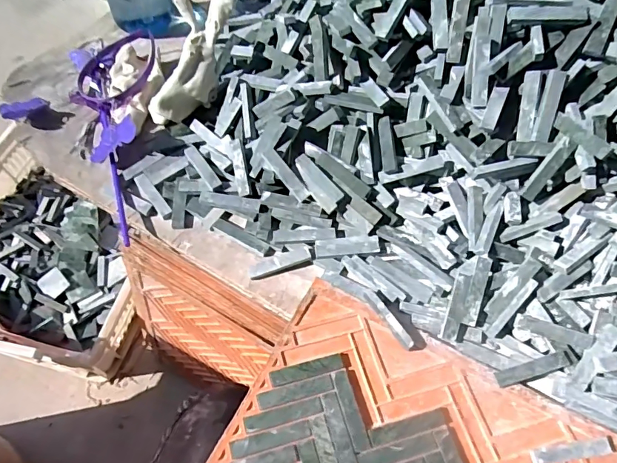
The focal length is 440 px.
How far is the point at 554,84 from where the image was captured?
0.397 metres

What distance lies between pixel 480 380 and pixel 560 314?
0.094 metres

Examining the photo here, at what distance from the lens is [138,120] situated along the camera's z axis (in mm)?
498

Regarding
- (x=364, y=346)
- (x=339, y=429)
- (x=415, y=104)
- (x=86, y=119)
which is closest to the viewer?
(x=339, y=429)

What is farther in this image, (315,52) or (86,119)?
(86,119)

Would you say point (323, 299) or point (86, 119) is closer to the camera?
point (323, 299)

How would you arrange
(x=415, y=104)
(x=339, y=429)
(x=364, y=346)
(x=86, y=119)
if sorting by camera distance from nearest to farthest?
(x=339, y=429)
(x=364, y=346)
(x=415, y=104)
(x=86, y=119)

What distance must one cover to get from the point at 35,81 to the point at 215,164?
25.1cm

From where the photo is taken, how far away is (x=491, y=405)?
38.5 centimetres

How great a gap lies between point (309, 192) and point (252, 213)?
0.062 meters

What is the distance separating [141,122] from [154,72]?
7.0cm

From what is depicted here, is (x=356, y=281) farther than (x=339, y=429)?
Yes

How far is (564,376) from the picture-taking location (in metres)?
0.396

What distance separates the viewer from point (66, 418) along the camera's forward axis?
792mm

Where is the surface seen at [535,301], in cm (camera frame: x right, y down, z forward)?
(20.2, 6.2, 40.6)

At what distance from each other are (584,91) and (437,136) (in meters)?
0.132

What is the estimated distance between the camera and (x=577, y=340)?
1.285 feet

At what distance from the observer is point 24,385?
822 millimetres

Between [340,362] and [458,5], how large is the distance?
0.335 meters

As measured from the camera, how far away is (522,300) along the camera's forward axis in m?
0.400

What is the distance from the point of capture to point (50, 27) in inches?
46.09

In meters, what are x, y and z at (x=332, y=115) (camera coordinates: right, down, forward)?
(0.025, -0.118, 0.454)

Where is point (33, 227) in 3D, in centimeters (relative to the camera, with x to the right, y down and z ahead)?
(-52.3, -0.7, 82.6)
